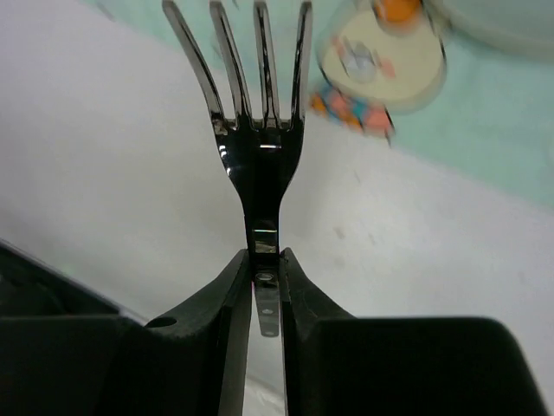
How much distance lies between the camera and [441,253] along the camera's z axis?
0.251 m

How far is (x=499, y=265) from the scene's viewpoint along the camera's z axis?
0.793 feet

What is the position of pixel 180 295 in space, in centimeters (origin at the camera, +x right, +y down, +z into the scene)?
(-10.3, 9.0, 35.9)

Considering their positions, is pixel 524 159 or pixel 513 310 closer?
pixel 524 159

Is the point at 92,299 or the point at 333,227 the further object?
the point at 92,299

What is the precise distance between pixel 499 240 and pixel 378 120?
11.9cm

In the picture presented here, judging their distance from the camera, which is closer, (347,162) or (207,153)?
(347,162)

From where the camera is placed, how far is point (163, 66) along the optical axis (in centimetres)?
25.7

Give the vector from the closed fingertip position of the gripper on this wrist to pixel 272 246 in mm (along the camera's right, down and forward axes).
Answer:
(3, -6, -25)

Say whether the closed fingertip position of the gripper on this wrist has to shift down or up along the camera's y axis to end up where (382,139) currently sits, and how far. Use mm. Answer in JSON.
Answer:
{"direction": "up", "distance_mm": 67}

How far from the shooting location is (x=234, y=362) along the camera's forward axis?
8.3cm

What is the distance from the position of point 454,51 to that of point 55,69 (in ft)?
1.011

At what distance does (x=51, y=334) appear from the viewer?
3.3 centimetres

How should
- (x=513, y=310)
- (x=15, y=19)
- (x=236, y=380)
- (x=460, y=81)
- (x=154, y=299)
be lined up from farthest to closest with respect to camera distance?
(x=154, y=299) → (x=15, y=19) → (x=513, y=310) → (x=460, y=81) → (x=236, y=380)

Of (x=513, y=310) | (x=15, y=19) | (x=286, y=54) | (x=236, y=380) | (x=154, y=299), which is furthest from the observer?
(x=154, y=299)

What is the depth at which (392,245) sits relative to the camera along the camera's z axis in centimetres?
26.1

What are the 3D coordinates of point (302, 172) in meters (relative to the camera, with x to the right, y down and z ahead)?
(0.018, -0.028, 0.259)

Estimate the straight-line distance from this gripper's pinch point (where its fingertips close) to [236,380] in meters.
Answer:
0.066

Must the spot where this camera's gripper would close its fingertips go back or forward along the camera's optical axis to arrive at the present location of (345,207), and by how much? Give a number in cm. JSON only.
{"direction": "forward", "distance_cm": 11.1}

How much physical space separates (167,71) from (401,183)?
19.2cm

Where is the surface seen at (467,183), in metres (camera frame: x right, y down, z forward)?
(0.126, -0.018, 0.225)

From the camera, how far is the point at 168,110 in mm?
272

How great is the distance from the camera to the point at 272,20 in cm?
22.0

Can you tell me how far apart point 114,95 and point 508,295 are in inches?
13.59

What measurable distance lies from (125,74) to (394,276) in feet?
0.879

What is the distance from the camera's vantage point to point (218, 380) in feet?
0.210

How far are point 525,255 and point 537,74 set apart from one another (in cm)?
11.8
